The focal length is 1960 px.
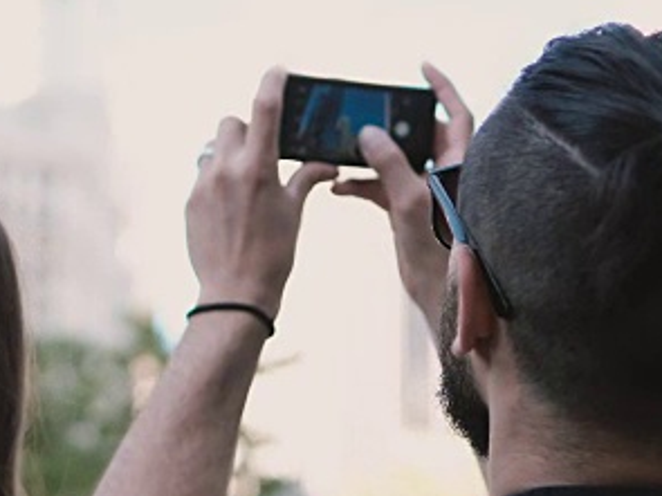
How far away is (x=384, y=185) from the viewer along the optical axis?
2.27m

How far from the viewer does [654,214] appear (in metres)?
1.56

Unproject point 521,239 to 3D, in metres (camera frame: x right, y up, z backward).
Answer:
(0.15, 0.01, -1.59)

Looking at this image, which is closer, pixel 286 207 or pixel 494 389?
pixel 494 389

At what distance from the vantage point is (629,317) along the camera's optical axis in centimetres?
157

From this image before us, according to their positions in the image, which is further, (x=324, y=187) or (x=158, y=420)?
(x=324, y=187)

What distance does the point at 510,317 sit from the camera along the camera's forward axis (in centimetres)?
161

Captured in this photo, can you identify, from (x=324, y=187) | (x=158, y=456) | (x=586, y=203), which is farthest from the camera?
(x=324, y=187)

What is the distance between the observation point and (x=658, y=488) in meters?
1.62

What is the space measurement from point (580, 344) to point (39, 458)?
71 centimetres

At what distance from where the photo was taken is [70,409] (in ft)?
128

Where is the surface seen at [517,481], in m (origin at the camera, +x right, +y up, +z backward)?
(0.15, -0.19, -1.64)

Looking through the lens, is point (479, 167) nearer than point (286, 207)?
Yes

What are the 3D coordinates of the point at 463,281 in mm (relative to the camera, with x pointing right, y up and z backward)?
(108, -27, -1607)

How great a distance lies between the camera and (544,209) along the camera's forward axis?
1.57m

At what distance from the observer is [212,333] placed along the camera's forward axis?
1.97 meters

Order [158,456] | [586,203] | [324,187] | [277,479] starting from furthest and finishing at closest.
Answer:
1. [277,479]
2. [324,187]
3. [158,456]
4. [586,203]

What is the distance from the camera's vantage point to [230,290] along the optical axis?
202 cm

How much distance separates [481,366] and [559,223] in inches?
6.7

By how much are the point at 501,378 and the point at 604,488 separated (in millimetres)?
125

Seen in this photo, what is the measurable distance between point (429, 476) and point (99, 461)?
24.5m

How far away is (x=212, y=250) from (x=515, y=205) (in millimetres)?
541

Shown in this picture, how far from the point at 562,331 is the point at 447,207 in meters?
0.17
